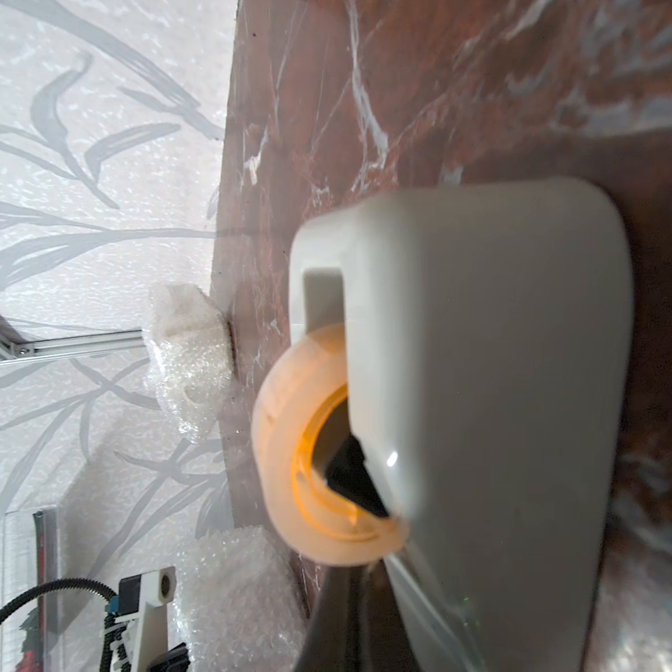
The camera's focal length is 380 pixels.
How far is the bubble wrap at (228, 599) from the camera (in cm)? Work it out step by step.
Physical span ≈ 9.9 cm
Edges: (174, 599), (301, 599)
Span in the image = 301 - 174 = 127 px
Depth = focal length * physical span / span in the image = 380 * 9.9 / 127 = 29.6 cm
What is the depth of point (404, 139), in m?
0.125
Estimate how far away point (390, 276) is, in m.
0.054
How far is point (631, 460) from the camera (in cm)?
7.3
